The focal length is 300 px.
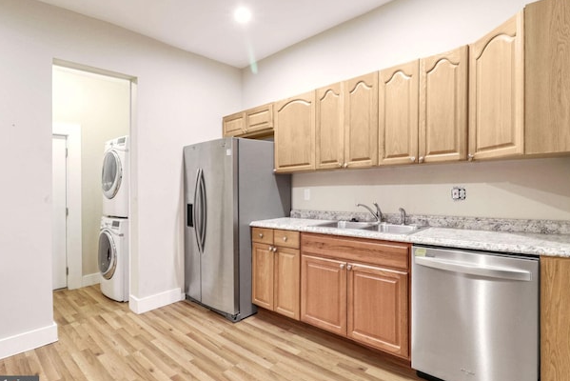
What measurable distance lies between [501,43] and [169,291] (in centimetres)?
359

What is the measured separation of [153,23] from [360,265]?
292cm

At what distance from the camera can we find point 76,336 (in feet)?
8.37

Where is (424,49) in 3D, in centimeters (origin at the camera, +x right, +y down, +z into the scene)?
(114, -115, 250)

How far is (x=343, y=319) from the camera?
7.54ft

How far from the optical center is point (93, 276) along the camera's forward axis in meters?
4.05

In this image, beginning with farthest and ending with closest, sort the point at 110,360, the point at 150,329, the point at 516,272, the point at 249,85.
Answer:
the point at 249,85 → the point at 150,329 → the point at 110,360 → the point at 516,272

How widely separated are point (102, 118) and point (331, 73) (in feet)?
10.5

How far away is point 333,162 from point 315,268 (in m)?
0.96

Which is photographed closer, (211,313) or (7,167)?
(7,167)

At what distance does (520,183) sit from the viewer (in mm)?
2105

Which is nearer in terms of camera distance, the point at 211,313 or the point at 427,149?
the point at 427,149

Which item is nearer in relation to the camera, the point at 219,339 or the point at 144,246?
the point at 219,339

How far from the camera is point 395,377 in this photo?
6.59 feet

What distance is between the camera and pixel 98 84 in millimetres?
4088

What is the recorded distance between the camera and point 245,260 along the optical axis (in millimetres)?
2937

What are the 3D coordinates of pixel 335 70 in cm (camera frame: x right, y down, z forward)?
(51, -122, 308)

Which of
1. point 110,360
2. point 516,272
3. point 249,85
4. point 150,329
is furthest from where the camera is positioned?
point 249,85

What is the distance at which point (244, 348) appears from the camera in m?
2.38

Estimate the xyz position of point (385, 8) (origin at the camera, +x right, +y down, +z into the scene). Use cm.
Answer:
(89, -162, 272)

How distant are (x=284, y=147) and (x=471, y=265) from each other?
6.45ft

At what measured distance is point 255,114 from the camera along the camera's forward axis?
11.3 feet

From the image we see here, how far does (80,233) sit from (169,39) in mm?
2716
